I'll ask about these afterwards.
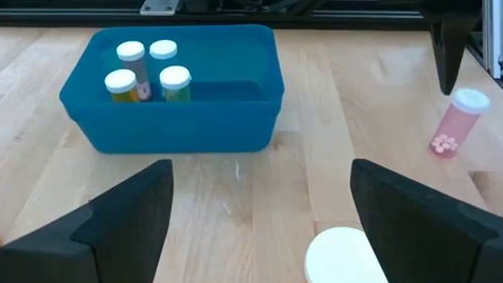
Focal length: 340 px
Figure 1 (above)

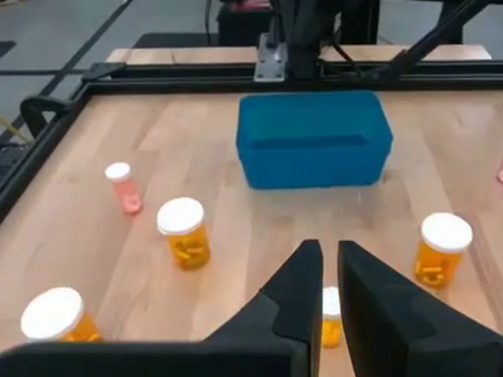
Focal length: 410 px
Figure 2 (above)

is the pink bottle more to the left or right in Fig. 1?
Right.
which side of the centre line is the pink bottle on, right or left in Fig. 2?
Left.
